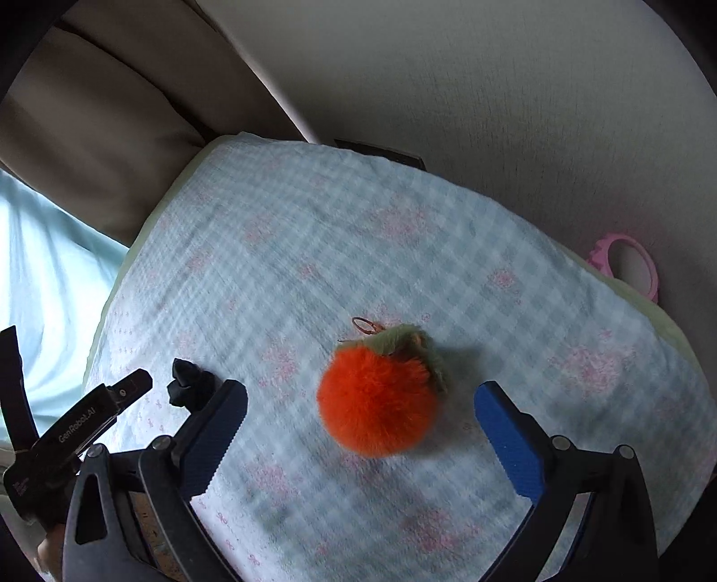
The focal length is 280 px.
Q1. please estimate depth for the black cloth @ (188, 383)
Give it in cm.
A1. Maybe 23 centimetres.

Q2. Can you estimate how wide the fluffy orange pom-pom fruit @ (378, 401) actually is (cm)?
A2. That'd be about 8 centimetres.

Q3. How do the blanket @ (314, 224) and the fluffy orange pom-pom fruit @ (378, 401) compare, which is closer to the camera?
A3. The fluffy orange pom-pom fruit is closer to the camera.

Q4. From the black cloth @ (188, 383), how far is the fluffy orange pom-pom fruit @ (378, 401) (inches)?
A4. I get 8 inches.

